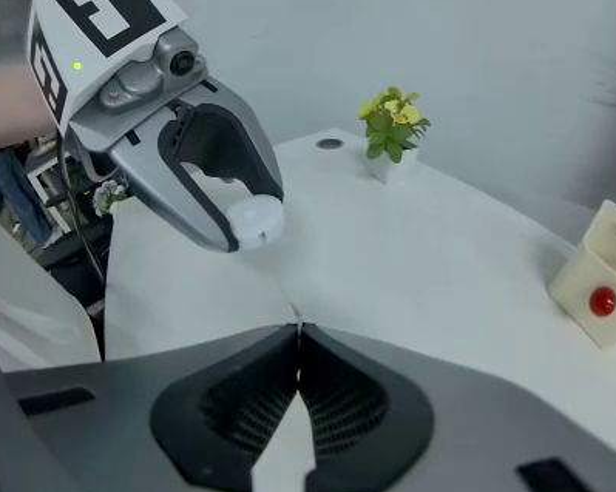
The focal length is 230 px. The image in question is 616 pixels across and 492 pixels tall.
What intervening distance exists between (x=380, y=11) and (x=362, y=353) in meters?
0.735

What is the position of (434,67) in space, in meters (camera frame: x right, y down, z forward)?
(0.334, -0.455, 0.451)

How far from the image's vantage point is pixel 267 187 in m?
0.172

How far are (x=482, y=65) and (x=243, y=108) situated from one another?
634 millimetres

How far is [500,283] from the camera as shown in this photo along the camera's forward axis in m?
0.237

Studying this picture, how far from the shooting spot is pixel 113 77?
0.286 feet

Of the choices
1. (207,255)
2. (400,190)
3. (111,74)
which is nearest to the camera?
(111,74)

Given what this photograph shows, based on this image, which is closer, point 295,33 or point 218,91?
point 218,91

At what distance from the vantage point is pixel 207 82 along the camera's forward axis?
0.140m

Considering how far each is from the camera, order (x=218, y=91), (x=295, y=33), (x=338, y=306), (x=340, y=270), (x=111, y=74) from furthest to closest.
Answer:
(x=295, y=33), (x=340, y=270), (x=338, y=306), (x=218, y=91), (x=111, y=74)

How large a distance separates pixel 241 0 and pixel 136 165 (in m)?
0.877

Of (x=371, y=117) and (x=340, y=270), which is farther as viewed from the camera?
(x=371, y=117)

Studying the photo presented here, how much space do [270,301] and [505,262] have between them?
302 mm

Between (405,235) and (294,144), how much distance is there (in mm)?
395

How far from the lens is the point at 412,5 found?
36.1 centimetres

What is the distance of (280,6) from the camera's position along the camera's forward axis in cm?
49.0

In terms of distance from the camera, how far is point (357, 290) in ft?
0.851

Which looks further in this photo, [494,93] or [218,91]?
[494,93]

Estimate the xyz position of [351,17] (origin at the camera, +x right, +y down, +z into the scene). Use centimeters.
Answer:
(11.9, -61.4, 44.7)

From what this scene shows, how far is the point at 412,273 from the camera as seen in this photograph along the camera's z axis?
26.6 cm

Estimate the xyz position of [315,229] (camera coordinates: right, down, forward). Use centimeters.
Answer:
(1.1, -2.4, 33.5)

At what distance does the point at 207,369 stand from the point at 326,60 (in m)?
0.782

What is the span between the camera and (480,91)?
0.435 meters
